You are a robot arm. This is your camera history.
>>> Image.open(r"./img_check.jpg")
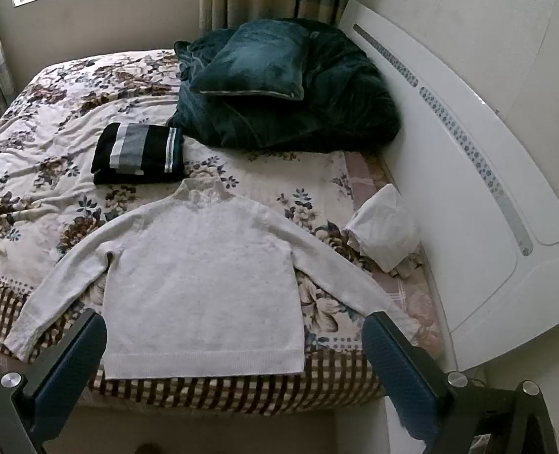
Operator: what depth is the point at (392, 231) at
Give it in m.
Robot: 0.843 m.
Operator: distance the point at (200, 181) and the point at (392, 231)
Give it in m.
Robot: 0.600 m.
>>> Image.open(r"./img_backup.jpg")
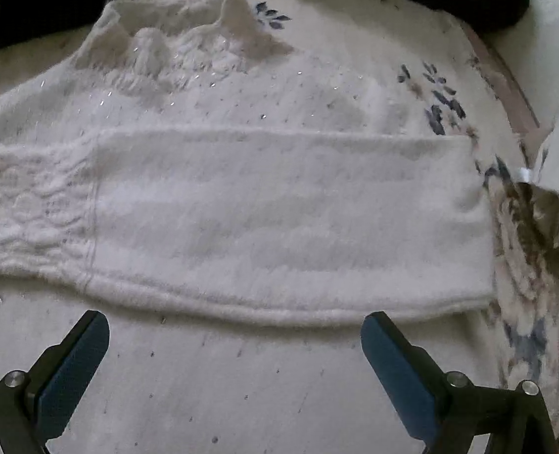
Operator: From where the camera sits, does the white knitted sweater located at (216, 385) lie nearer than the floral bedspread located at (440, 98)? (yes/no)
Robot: Yes.
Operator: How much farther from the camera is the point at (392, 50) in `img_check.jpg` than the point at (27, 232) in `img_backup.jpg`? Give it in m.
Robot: 0.960 m.
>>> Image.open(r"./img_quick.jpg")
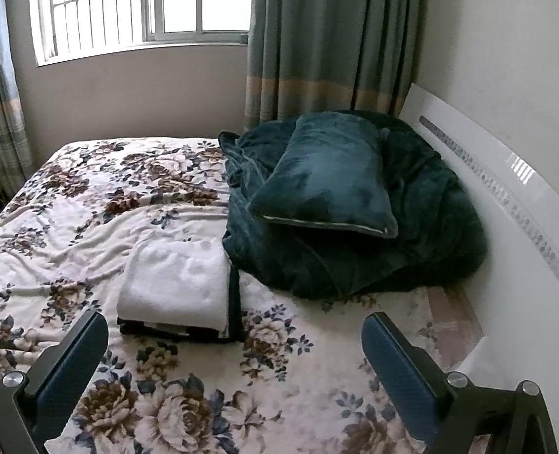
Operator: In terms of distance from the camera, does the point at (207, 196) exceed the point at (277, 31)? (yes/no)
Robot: No.
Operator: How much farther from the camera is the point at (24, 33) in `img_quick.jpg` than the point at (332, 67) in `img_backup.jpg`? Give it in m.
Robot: 0.783 m.
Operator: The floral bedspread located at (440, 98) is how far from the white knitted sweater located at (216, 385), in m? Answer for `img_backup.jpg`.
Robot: 0.437 m.
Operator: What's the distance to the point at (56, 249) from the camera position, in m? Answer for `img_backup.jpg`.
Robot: 0.178 m.
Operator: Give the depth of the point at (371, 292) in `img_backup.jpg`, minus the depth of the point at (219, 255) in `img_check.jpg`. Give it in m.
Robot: -0.555 m.
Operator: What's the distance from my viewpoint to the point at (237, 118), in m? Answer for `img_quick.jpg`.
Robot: 1.700 m.
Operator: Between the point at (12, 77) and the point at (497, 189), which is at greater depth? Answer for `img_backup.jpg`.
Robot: The point at (497, 189).
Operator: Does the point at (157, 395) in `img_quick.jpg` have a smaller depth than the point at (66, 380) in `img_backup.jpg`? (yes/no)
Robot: No.
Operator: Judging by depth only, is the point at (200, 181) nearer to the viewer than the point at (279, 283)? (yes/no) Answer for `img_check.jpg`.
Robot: No.
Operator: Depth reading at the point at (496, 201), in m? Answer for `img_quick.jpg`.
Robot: 0.864 m.
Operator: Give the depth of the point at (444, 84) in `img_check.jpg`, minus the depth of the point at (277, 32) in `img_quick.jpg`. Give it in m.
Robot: -0.426 m.
